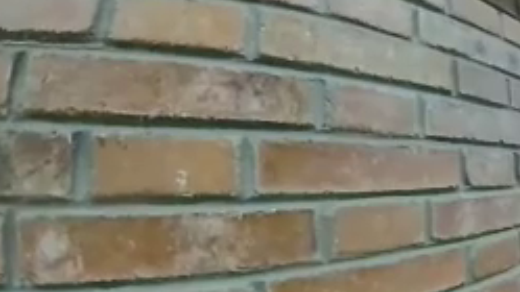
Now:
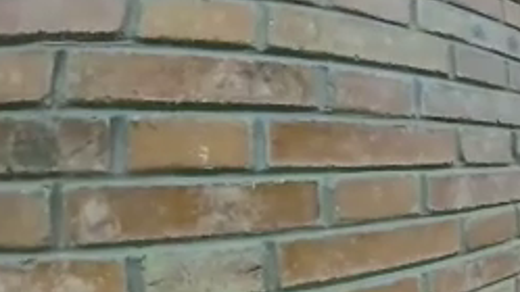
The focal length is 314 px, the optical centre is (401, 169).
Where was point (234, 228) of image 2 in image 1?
[218, 266]
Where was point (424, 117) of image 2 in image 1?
[428, 137]
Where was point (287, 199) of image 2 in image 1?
[279, 231]
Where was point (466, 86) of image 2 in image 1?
[469, 104]
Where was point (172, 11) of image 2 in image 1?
[150, 11]
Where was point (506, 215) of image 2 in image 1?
[510, 241]
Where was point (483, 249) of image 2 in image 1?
[489, 278]
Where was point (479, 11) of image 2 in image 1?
[479, 26]
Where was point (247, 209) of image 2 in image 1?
[232, 244]
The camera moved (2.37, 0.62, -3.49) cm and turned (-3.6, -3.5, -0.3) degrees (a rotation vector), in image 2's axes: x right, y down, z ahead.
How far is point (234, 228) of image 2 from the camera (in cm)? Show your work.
In image 1: (218, 266)
Lens distortion: too large to triangulate
Depth by eye: about 26.4 cm
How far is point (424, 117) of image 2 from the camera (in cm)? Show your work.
In image 1: (428, 137)
Lens distortion: small
With the camera's turn undone = (428, 137) rotated by (3.6, 3.5, 0.3) degrees = (448, 117)
Disparity in x = 448 - 424 = 24 px
Pixels from centre = 448 - 401 = 47 px
Depth = (focal length * move right - pixels from centre * move ahead) / disparity = (314 * 2.37 - 47 * (-3.49)) / 24 = (744.18 - (-164.03)) / 24 = 908.21 / 24 = 37.8 cm
